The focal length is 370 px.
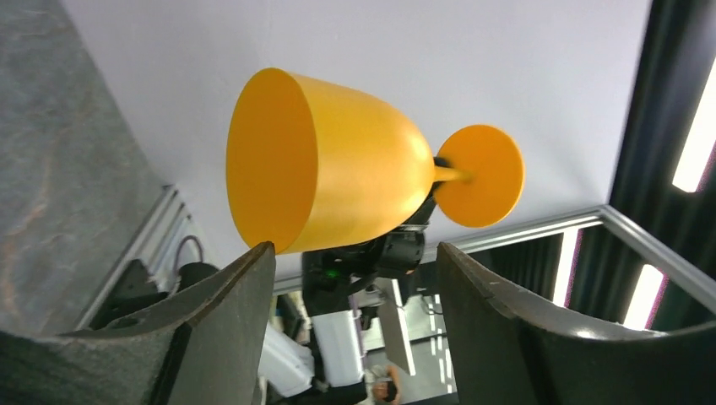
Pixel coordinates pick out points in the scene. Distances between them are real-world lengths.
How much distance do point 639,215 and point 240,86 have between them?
2302mm

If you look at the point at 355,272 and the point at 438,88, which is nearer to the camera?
the point at 355,272

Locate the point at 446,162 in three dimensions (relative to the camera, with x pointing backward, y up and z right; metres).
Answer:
(-0.270, 0.031, 0.061)

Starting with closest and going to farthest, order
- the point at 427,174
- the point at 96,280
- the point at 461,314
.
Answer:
the point at 461,314 → the point at 427,174 → the point at 96,280

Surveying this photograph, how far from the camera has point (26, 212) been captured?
0.37 meters

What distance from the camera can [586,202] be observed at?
0.86 meters

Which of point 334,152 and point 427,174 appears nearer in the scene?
point 334,152

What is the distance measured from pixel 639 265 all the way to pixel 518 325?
2.73m

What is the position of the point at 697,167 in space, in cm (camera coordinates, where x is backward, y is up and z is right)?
(-168.2, 16.9, 155.2)

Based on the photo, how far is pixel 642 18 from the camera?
25.25 inches

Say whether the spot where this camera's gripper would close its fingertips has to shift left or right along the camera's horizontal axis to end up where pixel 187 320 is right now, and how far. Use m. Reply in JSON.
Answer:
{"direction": "left", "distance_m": 0.033}

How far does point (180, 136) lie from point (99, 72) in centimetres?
14.8

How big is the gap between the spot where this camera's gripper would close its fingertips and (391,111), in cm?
6.6

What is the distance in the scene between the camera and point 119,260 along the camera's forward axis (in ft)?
1.65

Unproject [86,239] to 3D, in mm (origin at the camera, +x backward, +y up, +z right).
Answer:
(-443, -44, -340)

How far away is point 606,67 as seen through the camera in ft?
2.24

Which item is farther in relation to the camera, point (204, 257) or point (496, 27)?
point (204, 257)

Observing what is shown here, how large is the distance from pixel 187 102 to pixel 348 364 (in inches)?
19.77

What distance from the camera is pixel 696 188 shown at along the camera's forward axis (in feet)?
5.63

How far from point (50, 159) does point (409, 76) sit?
1.737 ft

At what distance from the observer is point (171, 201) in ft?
2.22

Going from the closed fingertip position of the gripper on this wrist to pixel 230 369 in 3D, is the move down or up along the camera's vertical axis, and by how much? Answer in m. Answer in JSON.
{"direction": "down", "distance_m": 0.024}

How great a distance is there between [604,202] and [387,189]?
0.91m

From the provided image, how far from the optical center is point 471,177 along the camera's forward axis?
0.26 metres

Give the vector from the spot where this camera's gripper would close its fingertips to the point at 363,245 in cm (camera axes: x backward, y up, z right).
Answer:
(-26.9, -2.9, 0.2)

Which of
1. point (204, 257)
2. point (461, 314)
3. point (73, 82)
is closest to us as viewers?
point (461, 314)

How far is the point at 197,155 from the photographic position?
67.3 cm
